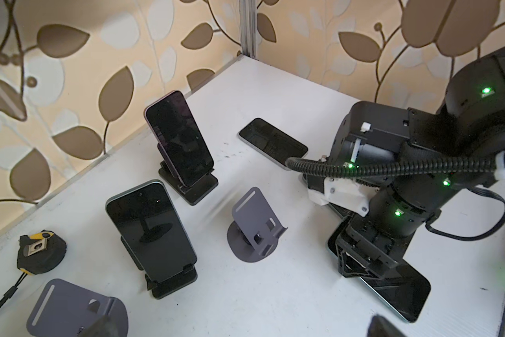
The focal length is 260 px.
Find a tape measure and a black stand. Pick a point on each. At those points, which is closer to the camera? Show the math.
Tape measure: at (40, 247), depth: about 42.0 cm
Black stand: at (192, 193), depth: about 49.5 cm
Comparison: 42.0 < 49.5
Answer: tape measure
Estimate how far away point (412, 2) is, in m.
0.521
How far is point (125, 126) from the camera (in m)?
0.624
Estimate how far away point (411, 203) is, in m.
0.269
